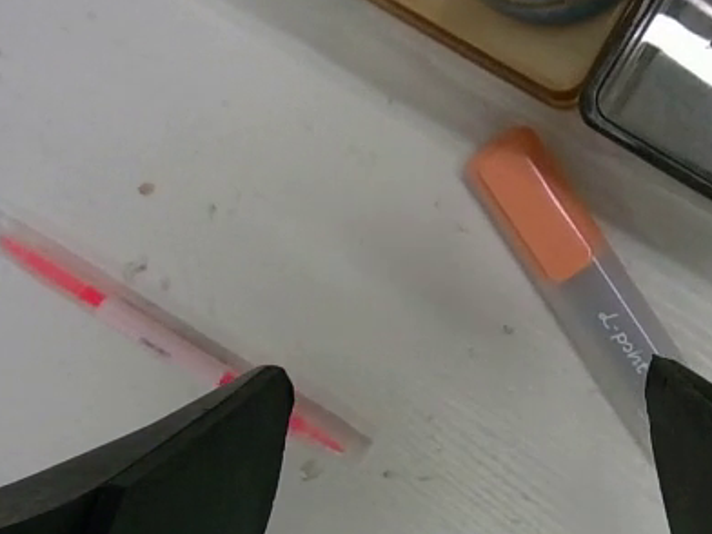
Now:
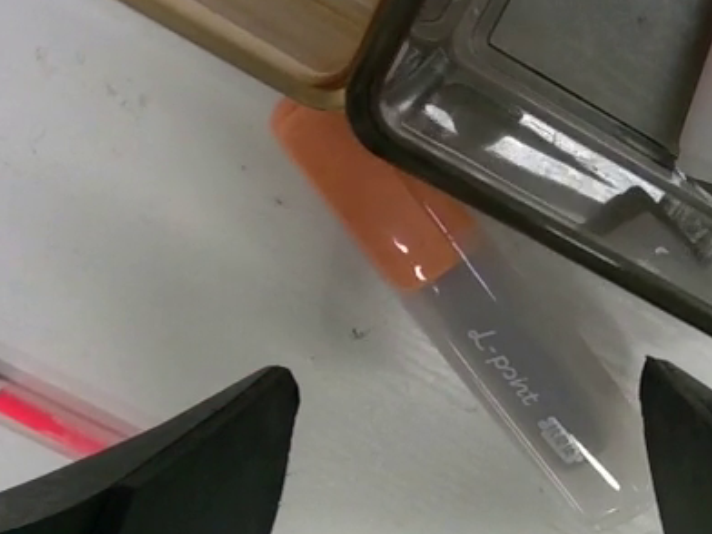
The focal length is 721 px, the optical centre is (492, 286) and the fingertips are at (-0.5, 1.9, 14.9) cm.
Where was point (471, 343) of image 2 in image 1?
[599, 324]
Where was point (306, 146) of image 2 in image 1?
[488, 183]
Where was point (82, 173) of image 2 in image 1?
[320, 207]
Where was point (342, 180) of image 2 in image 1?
[513, 205]
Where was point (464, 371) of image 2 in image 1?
[586, 357]
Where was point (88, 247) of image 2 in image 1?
[314, 262]
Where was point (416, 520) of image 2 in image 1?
[539, 494]
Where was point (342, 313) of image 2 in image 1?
[496, 313]
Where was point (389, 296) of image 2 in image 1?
[533, 298]
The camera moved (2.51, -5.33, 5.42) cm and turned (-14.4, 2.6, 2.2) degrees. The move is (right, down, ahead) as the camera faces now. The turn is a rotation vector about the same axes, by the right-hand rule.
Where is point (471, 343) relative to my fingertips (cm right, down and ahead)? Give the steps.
Same point in image 1: (599, 324)
Lens distortion: small
Corrected for the turn = (599, 324) rotated by (14.4, -2.6, -2.2) degrees = (565, 138)
Disparity in y = 138 - 343 = -205 px
Pixels from centre = 138 - 286 = -148 px
Depth = (focal length × move down - pixels from centre × move ahead) / disparity = (721 × (-5.33) - (-148) × 5.42) / (-205) = (-3842.93 - (-802.16)) / (-205) = -3040.77 / (-205) = 14.8 cm
Right of the camera = (x - centre x) × depth / focal length = (471 - 492) × 14.8 / 721 = -0.4 cm
Down from the camera = (y - centre y) × depth / focal length = (343 - 286) × 14.8 / 721 = 1.2 cm
Offset = (right, down, depth) - fingertips = (-0.4, 1.2, 14.8) - (-0.5, 1.9, 14.9) = (0.1, -0.7, -0.1) cm
Would the fingertips close on that exact spot? maybe
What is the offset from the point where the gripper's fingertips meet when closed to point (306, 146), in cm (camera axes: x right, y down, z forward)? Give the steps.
Same point in image 1: (488, 183)
Lens distortion: small
Corrected for the turn = (488, 183) rotated by (14.4, -2.6, -2.2) degrees = (446, -12)
Disparity in y = -12 - 146 = -158 px
Pixels from centre = -12 - 286 = -298 px
Depth = (focal length × move down - pixels from centre × move ahead) / disparity = (721 × (-5.33) - (-298) × 5.42) / (-158) = (-3842.93 - (-1615.16)) / (-158) = -2227.77 / (-158) = 14.1 cm
Right of the camera = (x - centre x) × depth / focal length = (306 - 492) × 14.1 / 721 = -3.6 cm
Down from the camera = (y - centre y) × depth / focal length = (146 - 286) × 14.1 / 721 = -2.7 cm
Offset = (right, down, depth) - fingertips = (-3.6, -2.7, 14.1) - (-0.5, 1.9, 14.9) = (-3.1, -4.6, -0.8) cm
Would the fingertips close on that exact spot? no
